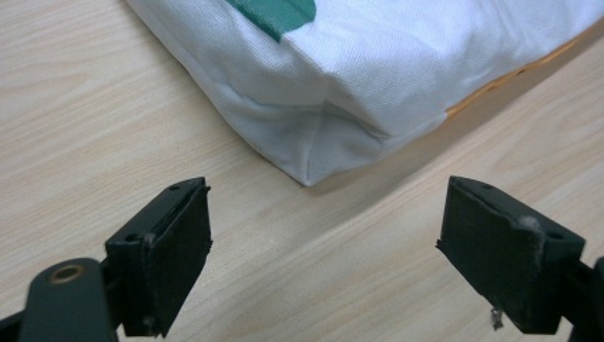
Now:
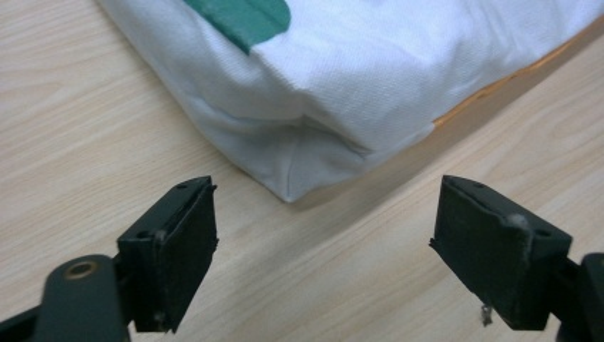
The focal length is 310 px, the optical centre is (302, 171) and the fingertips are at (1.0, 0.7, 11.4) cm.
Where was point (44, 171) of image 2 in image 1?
[75, 156]
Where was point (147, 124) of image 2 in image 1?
[172, 113]
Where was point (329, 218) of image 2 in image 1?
[346, 202]
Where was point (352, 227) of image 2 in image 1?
[368, 210]
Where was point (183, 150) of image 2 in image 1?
[205, 137]
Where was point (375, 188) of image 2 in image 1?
[390, 175]
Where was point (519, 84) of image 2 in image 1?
[528, 78]
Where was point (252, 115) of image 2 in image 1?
[278, 101]
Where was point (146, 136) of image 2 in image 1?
[170, 124]
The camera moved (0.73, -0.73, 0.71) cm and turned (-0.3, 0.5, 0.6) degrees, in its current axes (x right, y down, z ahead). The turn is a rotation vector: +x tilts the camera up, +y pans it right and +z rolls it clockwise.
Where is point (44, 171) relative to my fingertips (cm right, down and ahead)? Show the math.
Same point in image 1: (75, 156)
Lens distortion: small
With the camera's turn undone = (75, 156) rotated by (0.3, -0.5, -0.6) degrees = (71, 157)
Shift in x = 71 − 44 = 27 px
Pixels from centre = 71 − 302 = -231 px
Depth = (focal length × move right − pixels from centre × move ahead) / shift = (310 × 0.73 − (-231) × 0.71) / 27 = (226.3 − (-164.01)) / 27 = 390.31 / 27 = 14.5 cm
Right of the camera = (x − centre x) × depth / focal length = (44 − 302) × 14.5 / 310 = -12.1 cm
Down from the camera = (y − centre y) × depth / focal length = (171 − 171) × 14.5 / 310 = 0.0 cm
Offset = (right, down, depth) − fingertips = (-12.1, 0.0, 14.5) − (1.0, 0.7, 11.4) = (-13.1, -0.7, 3.1) cm
Between the fingers? no
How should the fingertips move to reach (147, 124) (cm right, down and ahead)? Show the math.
Same point in image 1: (172, 113)
Lens distortion: small
With the camera's turn undone = (172, 113) rotated by (0.3, -0.5, -0.6) degrees = (168, 112)
Shift in x = 168 − 147 = 21 px
Pixels from centre = 168 − 302 = -134 px
Depth = (focal length × move right − pixels from centre × move ahead) / shift = (310 × 0.73 − (-134) × 0.71) / 21 = (226.3 − (-95.14)) / 21 = 321.44 / 21 = 15.3 cm
Right of the camera = (x − centre x) × depth / focal length = (147 − 302) × 15.3 / 310 = -7.7 cm
Down from the camera = (y − centre y) × depth / focal length = (124 − 171) × 15.3 / 310 = -2.3 cm
Offset = (right, down, depth) − fingertips = (-7.7, -2.3, 15.3) − (1.0, 0.7, 11.4) = (-8.7, -3.0, 3.9) cm
Between the fingers? no
